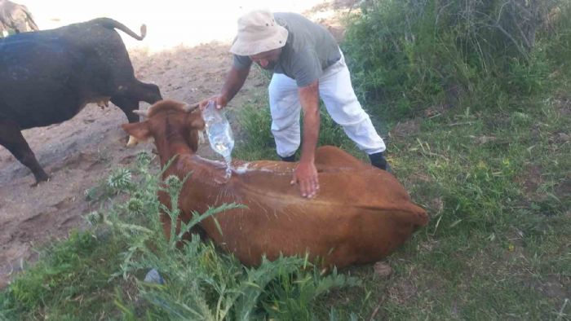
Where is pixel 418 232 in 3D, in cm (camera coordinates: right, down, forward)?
(91, 49, 346)

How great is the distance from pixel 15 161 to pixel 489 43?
5556 millimetres

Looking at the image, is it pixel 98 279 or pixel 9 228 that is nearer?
pixel 98 279

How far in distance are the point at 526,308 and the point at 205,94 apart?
452 centimetres

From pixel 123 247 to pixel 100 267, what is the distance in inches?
9.1

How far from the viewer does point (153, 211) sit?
223 cm

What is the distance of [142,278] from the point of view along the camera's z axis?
3.62 metres

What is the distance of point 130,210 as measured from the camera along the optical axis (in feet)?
6.98

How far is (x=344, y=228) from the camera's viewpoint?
9.57 feet

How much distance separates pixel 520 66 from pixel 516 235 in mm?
2116

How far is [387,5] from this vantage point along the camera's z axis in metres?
5.67

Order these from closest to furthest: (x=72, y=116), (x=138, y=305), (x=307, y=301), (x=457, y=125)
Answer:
(x=307, y=301), (x=138, y=305), (x=457, y=125), (x=72, y=116)

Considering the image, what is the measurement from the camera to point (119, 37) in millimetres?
5605

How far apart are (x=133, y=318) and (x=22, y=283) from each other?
1295mm

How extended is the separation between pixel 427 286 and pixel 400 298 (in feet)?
0.65

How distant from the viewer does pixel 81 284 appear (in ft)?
12.2

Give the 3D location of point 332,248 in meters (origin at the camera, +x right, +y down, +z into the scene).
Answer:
(0.28, 0.52, 2.97)

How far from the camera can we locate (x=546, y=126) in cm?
433

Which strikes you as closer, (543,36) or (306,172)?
(306,172)

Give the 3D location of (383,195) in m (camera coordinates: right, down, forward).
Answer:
(0.59, 0.21, 3.03)

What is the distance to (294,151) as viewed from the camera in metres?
4.37

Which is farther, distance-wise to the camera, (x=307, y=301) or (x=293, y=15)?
(x=293, y=15)

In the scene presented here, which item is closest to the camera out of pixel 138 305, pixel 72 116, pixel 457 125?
pixel 138 305
